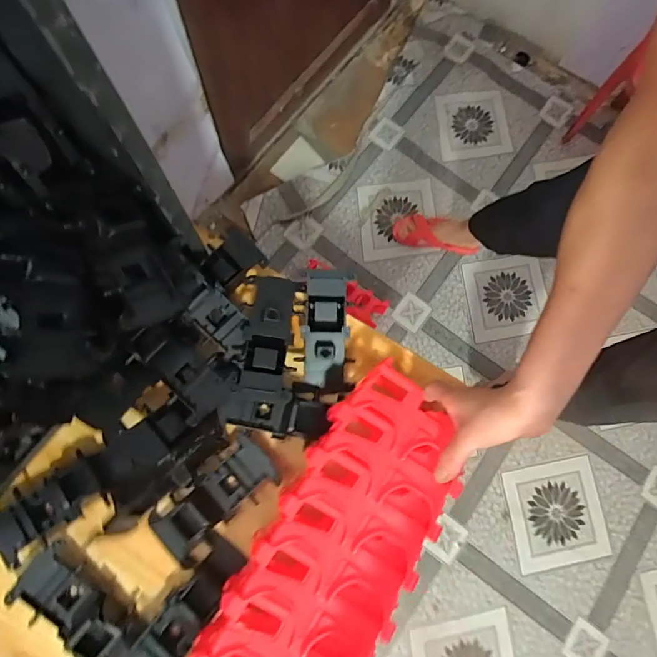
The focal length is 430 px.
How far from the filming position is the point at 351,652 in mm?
399

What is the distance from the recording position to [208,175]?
3.371ft

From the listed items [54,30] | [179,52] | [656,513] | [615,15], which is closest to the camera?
[54,30]

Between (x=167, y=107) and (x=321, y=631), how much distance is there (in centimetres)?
84.7

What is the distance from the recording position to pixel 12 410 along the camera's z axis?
39.6 cm

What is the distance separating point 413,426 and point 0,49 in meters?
0.474

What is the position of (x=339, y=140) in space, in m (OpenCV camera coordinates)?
(0.032, -0.548, 1.245)

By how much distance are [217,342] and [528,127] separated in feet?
4.054

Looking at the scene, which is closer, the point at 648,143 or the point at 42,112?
the point at 648,143

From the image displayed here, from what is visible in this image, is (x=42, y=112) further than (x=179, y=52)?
No

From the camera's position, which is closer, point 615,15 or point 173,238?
point 173,238

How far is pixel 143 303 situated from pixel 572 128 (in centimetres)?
134.7

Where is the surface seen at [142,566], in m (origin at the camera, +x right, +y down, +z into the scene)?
(-0.206, 0.263, 0.473)

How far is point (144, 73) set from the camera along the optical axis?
70.8cm

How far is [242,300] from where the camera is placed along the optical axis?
0.551 meters

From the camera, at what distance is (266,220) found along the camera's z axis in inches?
44.77

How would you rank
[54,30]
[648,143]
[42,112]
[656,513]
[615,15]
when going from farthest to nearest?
[615,15] → [656,513] → [42,112] → [648,143] → [54,30]

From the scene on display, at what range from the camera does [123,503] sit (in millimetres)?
424

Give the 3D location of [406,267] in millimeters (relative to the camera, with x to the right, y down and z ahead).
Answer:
(209, -163, 1148)

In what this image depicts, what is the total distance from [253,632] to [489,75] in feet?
5.016

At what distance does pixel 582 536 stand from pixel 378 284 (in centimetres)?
76.0

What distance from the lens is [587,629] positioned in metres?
0.933

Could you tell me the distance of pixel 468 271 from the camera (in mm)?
1156
